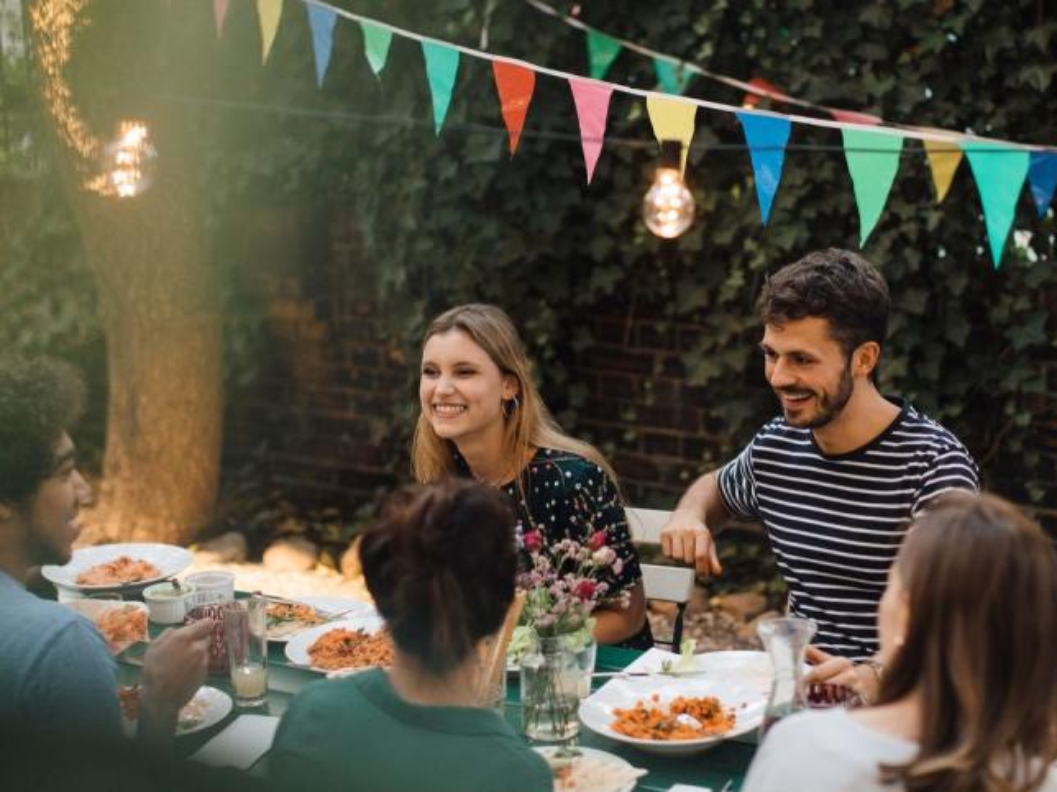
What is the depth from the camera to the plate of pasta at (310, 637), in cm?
256.6
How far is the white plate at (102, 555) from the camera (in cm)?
311.3
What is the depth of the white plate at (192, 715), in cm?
229.3
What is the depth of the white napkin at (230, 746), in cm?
215.6
